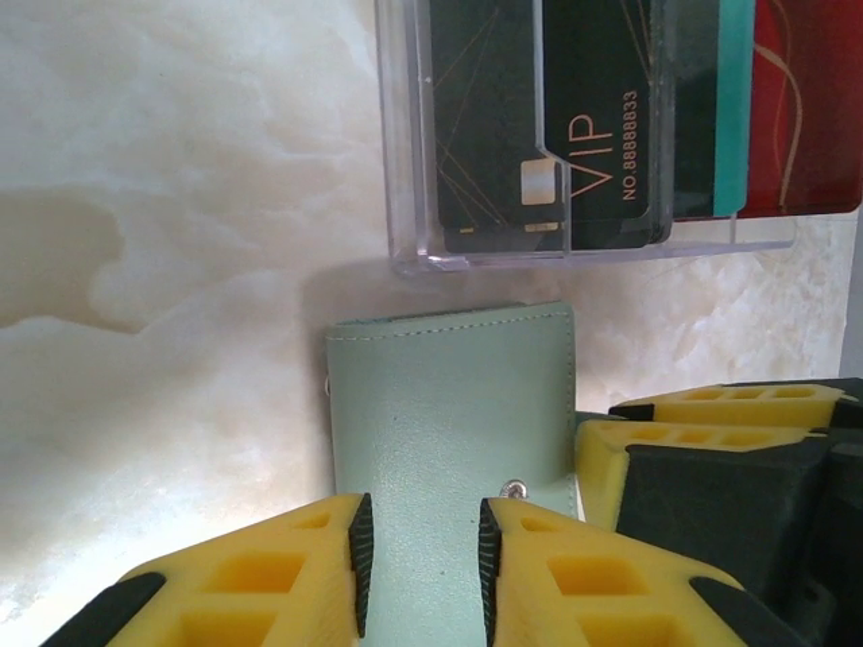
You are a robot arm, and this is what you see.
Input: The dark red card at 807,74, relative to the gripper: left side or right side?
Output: Right
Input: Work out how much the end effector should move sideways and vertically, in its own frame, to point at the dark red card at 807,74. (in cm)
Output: 11.4 cm to the right and 7.1 cm up
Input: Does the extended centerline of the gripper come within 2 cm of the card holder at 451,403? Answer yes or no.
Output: Yes
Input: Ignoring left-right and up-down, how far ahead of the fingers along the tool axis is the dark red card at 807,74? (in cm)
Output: 10.7 cm
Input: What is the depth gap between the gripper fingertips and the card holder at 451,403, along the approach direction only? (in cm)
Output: 4.5 cm
